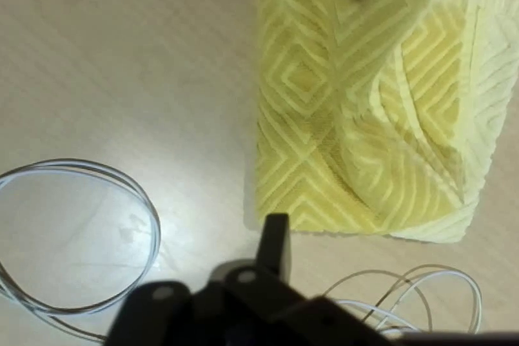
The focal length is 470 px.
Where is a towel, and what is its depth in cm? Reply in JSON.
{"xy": [347, 135], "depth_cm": 34.6}
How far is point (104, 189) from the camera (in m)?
0.361
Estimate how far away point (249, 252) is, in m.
0.394
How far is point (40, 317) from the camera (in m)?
0.388
